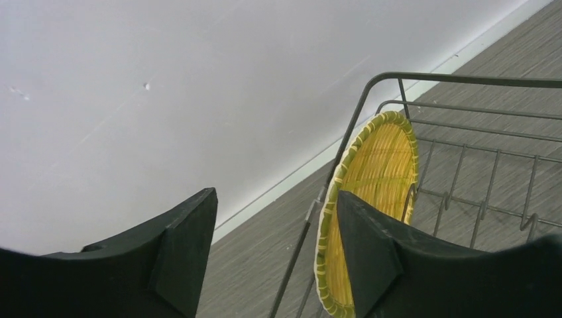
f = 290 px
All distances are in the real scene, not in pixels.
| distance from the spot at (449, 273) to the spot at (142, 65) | 10.3 inches |
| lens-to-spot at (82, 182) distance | 11.8 inches |
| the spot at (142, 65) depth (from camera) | 9.5 inches |
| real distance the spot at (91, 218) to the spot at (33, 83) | 7.1 inches |
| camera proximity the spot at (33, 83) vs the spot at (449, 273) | the spot at (449, 273) |
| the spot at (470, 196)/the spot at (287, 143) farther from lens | the spot at (287, 143) |
